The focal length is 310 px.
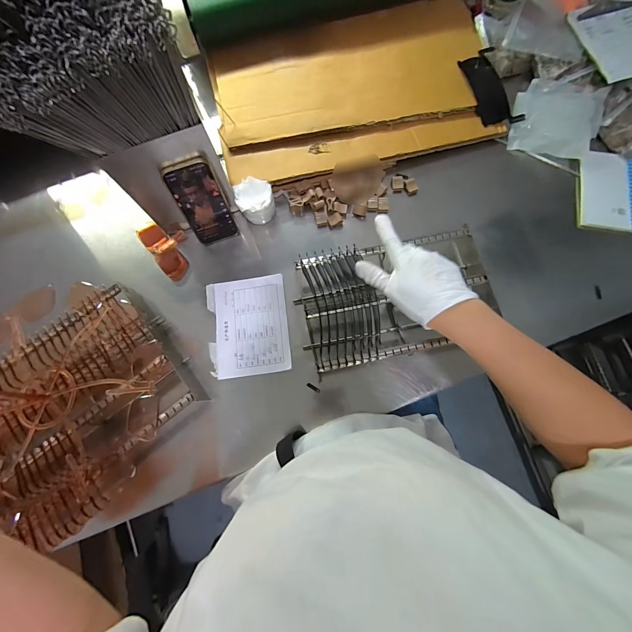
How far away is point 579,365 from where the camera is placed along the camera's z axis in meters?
0.954

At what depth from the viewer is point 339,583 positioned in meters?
0.193

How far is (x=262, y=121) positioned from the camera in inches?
24.42

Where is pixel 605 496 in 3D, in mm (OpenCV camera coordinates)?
(224, 140, 241)

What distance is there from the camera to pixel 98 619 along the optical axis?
11.44 inches

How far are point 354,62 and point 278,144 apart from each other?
0.808 ft

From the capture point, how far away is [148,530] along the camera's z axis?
40.54 inches

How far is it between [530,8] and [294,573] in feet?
3.530

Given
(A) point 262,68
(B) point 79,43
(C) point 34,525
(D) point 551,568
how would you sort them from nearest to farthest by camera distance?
(D) point 551,568 → (B) point 79,43 → (C) point 34,525 → (A) point 262,68

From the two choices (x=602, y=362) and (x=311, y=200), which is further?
(x=602, y=362)

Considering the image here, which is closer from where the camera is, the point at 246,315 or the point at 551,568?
the point at 551,568

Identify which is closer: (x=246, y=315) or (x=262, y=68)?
(x=246, y=315)

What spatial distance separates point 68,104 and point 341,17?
63.9cm

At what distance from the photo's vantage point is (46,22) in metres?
0.289

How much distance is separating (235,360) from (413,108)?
0.616 meters

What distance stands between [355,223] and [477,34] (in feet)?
1.680

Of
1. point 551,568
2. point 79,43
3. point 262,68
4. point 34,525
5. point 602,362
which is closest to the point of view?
point 551,568

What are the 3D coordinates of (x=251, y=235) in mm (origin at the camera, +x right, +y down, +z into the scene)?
(-132, -165, 635)

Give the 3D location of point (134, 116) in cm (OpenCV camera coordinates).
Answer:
(-22.1, -24.4, 37.9)

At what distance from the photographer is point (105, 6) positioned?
0.971 feet

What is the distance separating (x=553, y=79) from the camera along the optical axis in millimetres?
663

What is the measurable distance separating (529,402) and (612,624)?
20.4cm

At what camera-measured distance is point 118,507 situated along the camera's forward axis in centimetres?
51.3
